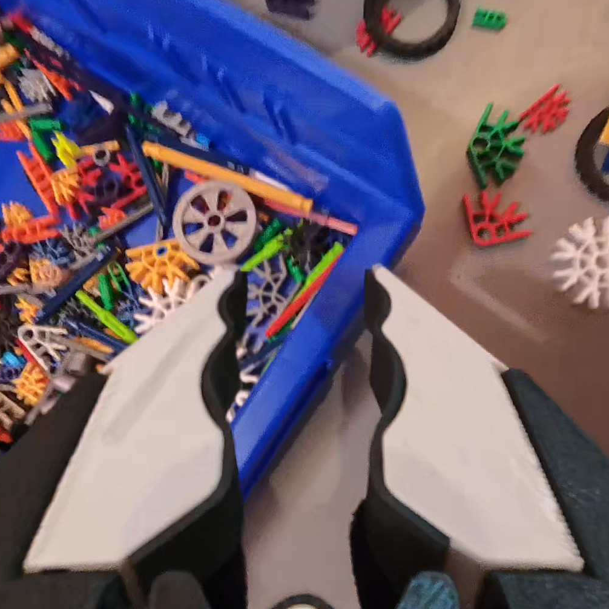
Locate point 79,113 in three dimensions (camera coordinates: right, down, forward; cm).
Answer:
(-11.4, -9.5, 25.3)

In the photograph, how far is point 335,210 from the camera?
0.21m

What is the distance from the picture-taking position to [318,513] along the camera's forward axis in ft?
0.71

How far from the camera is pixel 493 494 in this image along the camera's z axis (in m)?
0.07

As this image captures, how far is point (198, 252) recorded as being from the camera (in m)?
0.22

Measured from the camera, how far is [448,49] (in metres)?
0.23

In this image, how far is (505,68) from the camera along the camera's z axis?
222 mm

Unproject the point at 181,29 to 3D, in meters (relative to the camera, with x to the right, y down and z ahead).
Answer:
(-0.038, -0.085, 0.156)

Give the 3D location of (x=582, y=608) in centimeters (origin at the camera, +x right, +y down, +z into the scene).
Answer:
(3.3, 3.6, 5.5)

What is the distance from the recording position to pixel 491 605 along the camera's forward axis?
0.196 feet

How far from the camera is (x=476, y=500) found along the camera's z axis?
0.223 feet

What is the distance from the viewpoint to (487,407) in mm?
84
